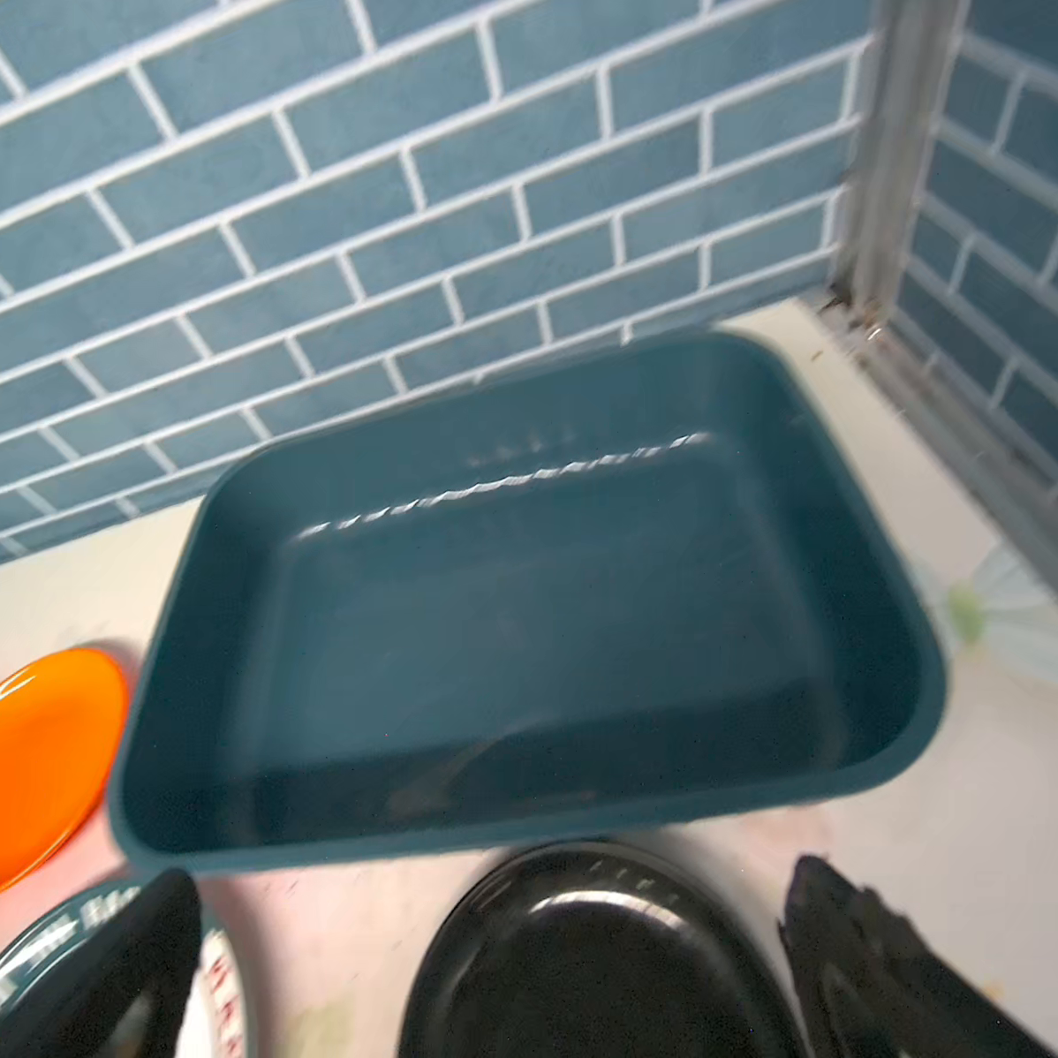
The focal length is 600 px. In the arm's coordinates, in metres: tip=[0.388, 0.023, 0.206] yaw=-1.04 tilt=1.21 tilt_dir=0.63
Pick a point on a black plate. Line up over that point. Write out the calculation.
Black plate: pixel (588, 956)
Spot straight below the gripper: (603, 1027)
Offset right in the picture ~ -0.003 m
Offset up in the picture ~ 0.023 m
Picture right, in the arm's axes = (cos(yaw), sin(yaw)) = (cos(-1.04), sin(-1.04)) = (0.506, -0.862)
Picture up, in the arm's axes = (-sin(yaw), cos(yaw)) = (0.862, 0.506)
Move = offset right * picture right + offset up * picture up = -0.003 * (0.506, -0.862) + 0.023 * (0.862, 0.506) = (0.018, 0.014) m
Target = tip + move = (0.388, 0.023) + (0.018, 0.014) = (0.406, 0.037) m
Distance to move = sqrt(0.018**2 + 0.014**2) = 0.023 m
Already lined up (within 0.02 m)? 0.023 >= 0.02, so no
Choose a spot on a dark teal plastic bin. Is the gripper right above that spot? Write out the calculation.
Dark teal plastic bin: pixel (541, 607)
Spot straight below the gripper: (603, 1027)
Offset right in the picture ~ -0.008 m
Offset up in the picture ~ 0.183 m
Picture right, in the arm's axes = (cos(yaw), sin(yaw)) = (cos(-1.04), sin(-1.04)) = (0.506, -0.862)
Picture up, in the arm's axes = (-sin(yaw), cos(yaw)) = (0.862, 0.506)
Move = offset right * picture right + offset up * picture up = -0.008 * (0.506, -0.862) + 0.183 * (0.862, 0.506) = (0.154, 0.099) m
Target = tip + move = (0.388, 0.023) + (0.154, 0.099) = (0.542, 0.122) m
Distance to move = sqrt(0.154**2 + 0.099**2) = 0.183 m
Lined up (within 0.02 m)? 0.183 >= 0.02, so no
